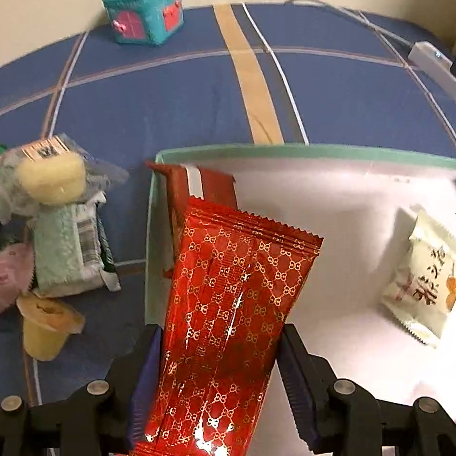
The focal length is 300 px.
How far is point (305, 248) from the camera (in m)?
0.118
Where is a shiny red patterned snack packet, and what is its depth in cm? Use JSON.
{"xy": [232, 310], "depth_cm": 11.2}
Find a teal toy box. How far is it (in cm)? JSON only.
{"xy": [144, 13], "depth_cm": 23.9}
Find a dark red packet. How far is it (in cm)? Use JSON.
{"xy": [192, 185], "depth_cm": 17.3}
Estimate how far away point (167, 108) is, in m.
0.244
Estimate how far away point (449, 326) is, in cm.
17.4
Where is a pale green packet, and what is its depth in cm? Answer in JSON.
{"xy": [423, 276], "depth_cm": 16.7}
